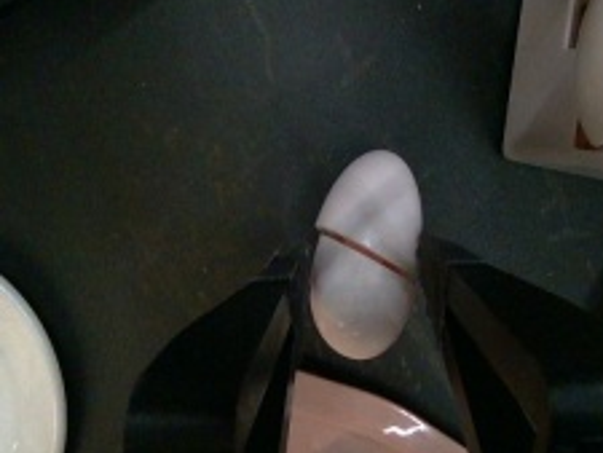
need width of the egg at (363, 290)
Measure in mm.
Somewhere near 34 millimeters.
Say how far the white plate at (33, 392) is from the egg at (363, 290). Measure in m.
It's about 0.137 meters.
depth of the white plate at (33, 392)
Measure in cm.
Estimated at 16.6 centimeters.
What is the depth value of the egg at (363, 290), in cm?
Maybe 14.0 centimeters.
